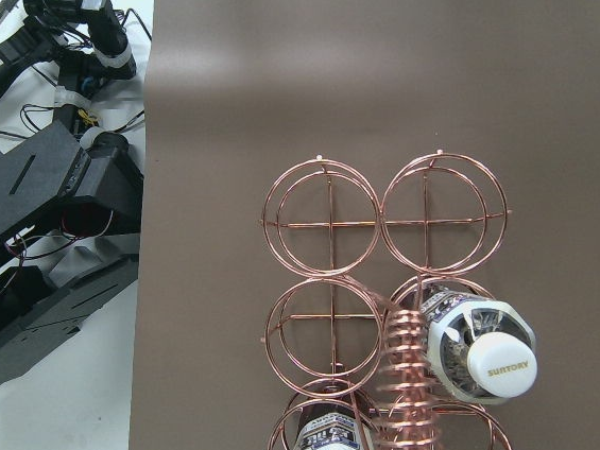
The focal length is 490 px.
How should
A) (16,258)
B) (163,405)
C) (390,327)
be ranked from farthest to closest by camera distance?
(16,258) → (163,405) → (390,327)

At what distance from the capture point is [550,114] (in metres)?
0.45

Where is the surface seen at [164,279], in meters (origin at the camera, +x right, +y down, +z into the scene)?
(-0.134, 0.054, 0.485)

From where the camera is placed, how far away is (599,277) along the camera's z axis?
439 millimetres

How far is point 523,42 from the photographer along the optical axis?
459 mm

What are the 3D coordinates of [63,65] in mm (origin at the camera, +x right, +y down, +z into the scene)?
(-277, -187, 582)

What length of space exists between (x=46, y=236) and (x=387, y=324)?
396 mm

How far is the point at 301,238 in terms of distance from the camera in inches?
18.59

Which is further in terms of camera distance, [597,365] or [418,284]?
[597,365]

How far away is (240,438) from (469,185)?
323mm

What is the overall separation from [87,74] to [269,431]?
1.476 ft

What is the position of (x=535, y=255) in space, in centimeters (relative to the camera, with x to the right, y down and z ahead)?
(21.3, 2.7, 44.7)

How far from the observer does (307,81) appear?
1.578ft

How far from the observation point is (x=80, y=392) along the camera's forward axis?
583 millimetres

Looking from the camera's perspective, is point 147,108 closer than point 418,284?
No

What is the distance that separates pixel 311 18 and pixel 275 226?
20.4 centimetres

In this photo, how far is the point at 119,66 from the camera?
57.2 centimetres

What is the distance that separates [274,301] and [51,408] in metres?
0.33

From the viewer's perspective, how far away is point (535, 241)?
447mm

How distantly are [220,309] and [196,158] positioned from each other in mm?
150

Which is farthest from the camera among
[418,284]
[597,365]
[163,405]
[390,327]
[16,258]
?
[16,258]

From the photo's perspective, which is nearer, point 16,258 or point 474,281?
point 474,281

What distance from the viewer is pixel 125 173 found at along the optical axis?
0.52 meters
